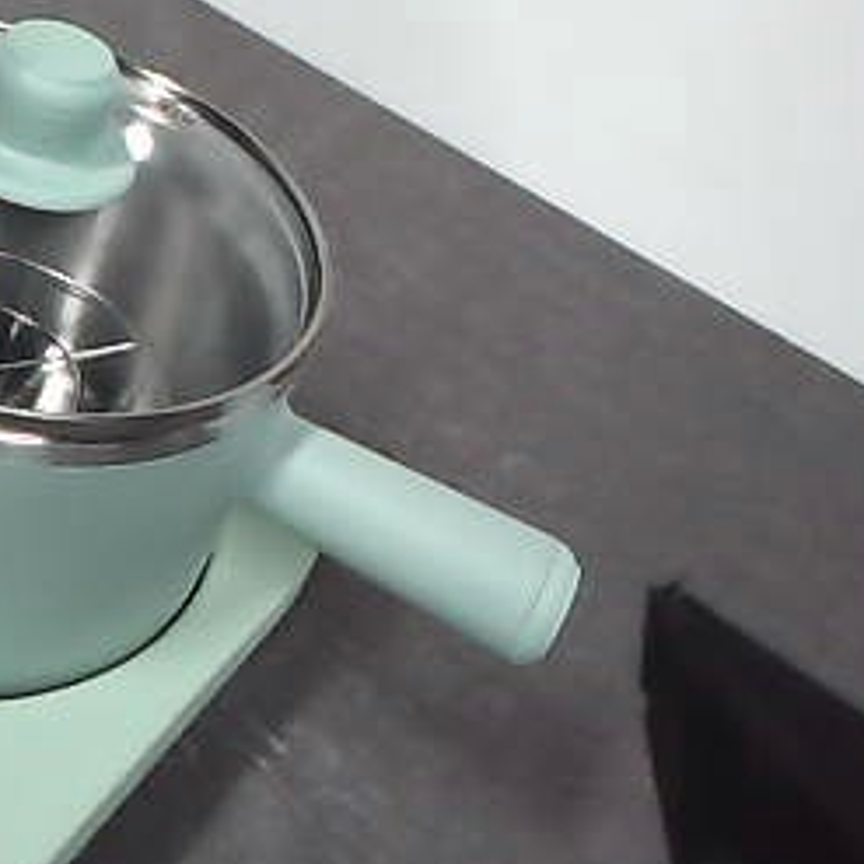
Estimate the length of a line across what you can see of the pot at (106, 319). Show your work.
Physical span: about 14.8 cm
Edges: (106, 50), (106, 662)
Span in the image = 662 - 50 = 612 px
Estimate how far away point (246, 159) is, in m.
0.395
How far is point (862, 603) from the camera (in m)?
0.604
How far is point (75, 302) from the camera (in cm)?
42.2
